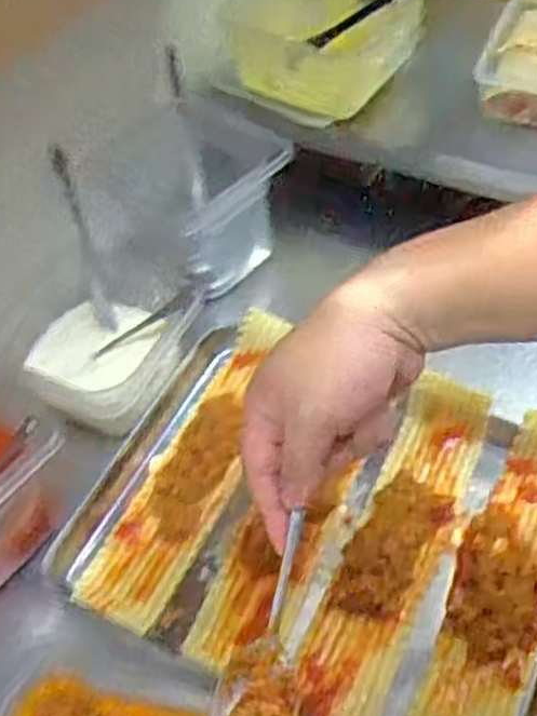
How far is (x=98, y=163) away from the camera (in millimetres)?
795

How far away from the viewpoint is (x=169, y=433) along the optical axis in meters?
0.781

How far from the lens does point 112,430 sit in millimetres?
777

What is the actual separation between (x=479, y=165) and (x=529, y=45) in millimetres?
156

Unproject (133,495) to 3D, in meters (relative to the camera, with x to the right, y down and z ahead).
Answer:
(-0.118, 0.119, 0.736)

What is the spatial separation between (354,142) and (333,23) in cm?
16.2

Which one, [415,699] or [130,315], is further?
[130,315]

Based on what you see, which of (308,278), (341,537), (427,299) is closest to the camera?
(427,299)

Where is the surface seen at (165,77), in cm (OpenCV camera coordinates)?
(-10.6, -29.0, 84.2)

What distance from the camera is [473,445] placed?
0.730m

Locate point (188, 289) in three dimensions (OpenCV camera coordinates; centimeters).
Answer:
(-7.4, -6.3, 76.3)

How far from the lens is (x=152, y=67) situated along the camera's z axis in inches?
32.70

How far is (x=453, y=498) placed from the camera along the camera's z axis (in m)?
0.705

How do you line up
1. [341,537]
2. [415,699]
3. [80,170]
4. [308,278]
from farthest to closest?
1. [308,278]
2. [80,170]
3. [341,537]
4. [415,699]

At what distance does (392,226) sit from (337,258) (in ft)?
0.233

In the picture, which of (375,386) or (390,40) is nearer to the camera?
(375,386)

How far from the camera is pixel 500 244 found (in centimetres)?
40.4

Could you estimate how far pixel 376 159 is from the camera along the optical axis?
2.824 feet

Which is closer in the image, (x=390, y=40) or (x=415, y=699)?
(x=415, y=699)

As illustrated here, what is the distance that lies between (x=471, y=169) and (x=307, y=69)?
0.631 feet

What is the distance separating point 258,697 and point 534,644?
0.967 ft

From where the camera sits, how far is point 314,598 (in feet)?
2.275

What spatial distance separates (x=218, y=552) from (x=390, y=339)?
341mm
